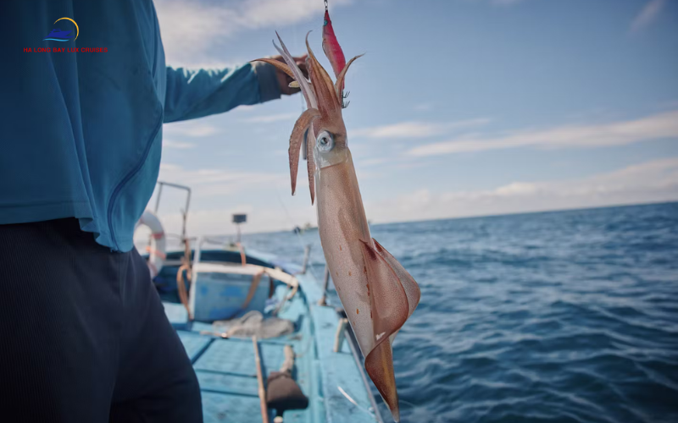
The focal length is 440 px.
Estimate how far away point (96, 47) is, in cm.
85.1
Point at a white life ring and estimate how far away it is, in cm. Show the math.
Location: (155, 242)
Edge pixels: (149, 210), (157, 275)
Size in pixels = √((157 - 149)² + (275 - 210)²) = 65 px
True size ≈ 64.0 cm
Depth = focal length · true size / size in pixels = 440 · 64.0 / 65 = 433.2 cm
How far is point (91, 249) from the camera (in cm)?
85.8
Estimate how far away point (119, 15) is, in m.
0.875
